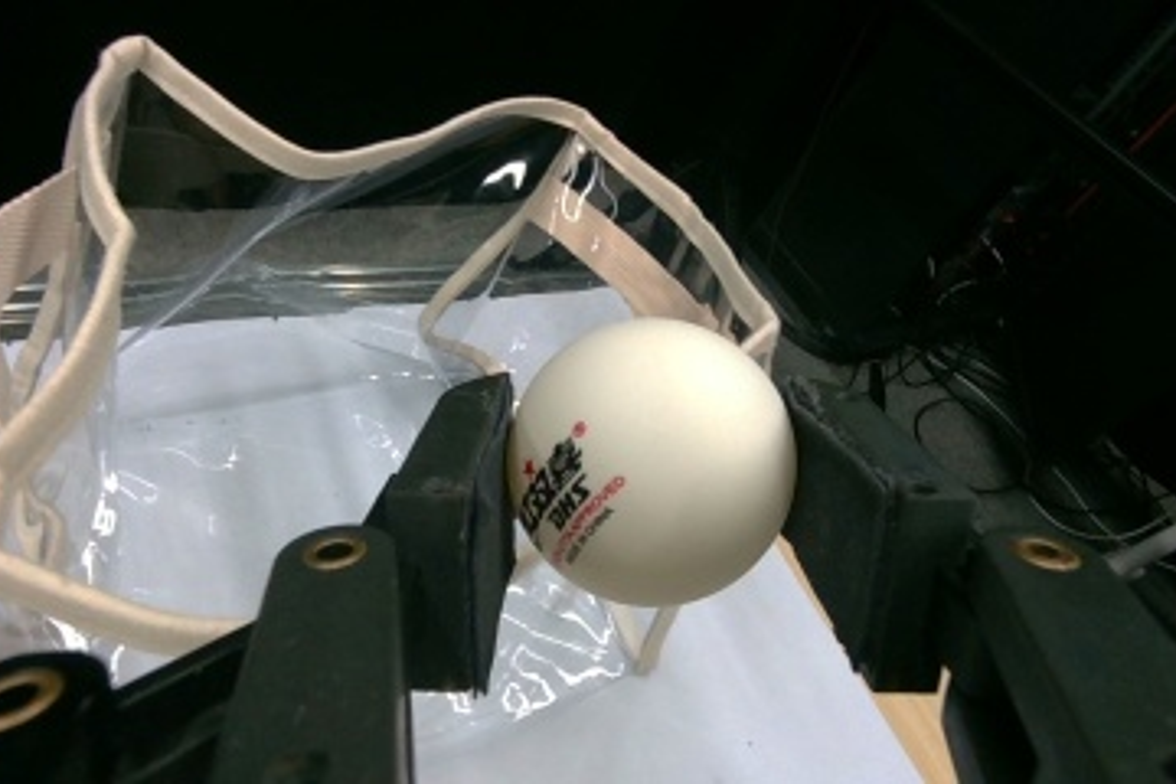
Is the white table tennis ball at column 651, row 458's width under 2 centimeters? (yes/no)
no
